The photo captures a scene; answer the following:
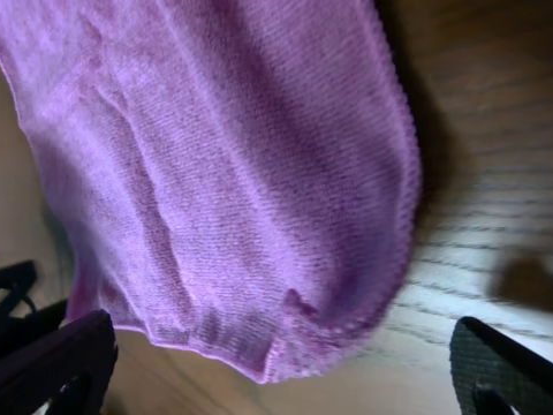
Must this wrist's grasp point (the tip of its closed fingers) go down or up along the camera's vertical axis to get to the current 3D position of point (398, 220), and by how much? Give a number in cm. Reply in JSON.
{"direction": "up", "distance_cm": 3.1}

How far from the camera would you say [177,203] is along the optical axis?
18.3 cm

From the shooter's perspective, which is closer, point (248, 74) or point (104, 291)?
point (248, 74)

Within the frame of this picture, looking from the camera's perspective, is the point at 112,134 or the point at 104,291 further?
the point at 104,291

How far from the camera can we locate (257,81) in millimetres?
122

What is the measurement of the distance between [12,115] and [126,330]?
0.208 meters

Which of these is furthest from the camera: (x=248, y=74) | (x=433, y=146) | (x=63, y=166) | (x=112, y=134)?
(x=63, y=166)

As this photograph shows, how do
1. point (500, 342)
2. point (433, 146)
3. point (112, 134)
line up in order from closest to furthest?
point (500, 342) → point (433, 146) → point (112, 134)

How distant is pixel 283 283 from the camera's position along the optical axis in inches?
5.90

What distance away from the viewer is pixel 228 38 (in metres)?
0.122

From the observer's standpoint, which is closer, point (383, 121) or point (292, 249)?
point (383, 121)

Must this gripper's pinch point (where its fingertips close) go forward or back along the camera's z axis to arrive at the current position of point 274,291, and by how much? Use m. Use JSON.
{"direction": "forward", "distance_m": 0.061}

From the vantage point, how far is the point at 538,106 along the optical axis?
82mm

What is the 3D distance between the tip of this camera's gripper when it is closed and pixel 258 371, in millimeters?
75

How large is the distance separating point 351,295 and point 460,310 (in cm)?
3.2

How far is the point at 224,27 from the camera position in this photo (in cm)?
12.2

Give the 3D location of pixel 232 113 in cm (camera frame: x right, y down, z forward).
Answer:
(-1.5, -3.2, 12.7)

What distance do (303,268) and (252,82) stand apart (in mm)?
65

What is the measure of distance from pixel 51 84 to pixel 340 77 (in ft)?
0.664

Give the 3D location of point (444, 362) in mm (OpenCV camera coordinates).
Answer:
(53, 49, 117)

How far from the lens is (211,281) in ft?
0.599

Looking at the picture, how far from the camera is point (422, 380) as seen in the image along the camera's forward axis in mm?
125

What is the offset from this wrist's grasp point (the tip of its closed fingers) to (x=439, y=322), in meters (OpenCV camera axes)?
(0.050, 0.001, 0.019)

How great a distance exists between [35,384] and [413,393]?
115 millimetres

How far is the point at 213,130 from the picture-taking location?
0.491 ft

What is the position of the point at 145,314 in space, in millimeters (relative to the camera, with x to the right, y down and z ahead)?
(-82, 67, 235)

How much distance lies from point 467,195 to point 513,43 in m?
0.037
